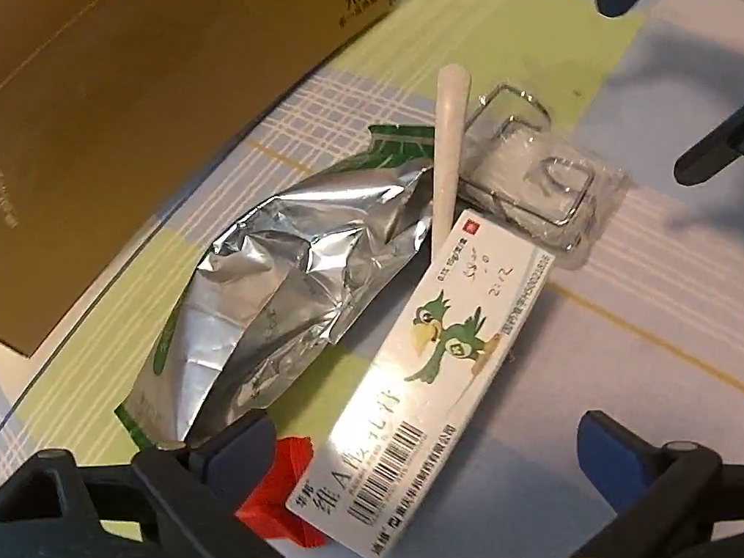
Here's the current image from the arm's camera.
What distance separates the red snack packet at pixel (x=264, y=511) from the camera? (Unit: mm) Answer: 179mm
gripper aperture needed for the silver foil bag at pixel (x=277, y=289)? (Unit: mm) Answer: 63mm
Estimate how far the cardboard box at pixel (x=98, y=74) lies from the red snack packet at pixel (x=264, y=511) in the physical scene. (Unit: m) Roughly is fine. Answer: 0.20m
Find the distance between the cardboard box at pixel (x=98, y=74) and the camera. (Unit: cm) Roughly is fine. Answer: 20cm
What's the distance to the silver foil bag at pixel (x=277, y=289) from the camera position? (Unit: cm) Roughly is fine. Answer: 21cm
